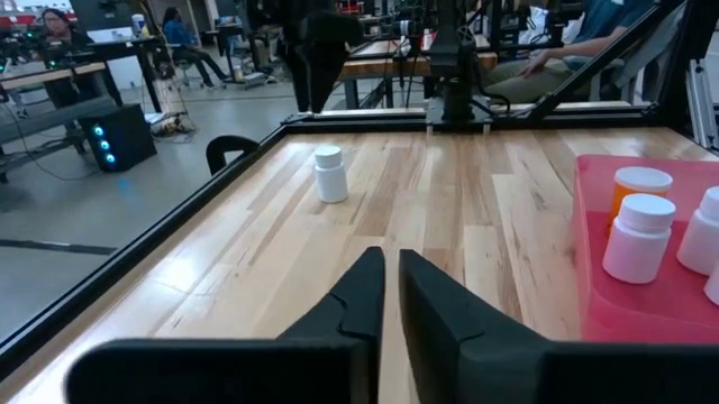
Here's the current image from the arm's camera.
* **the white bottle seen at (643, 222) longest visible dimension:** 7.9 cm.
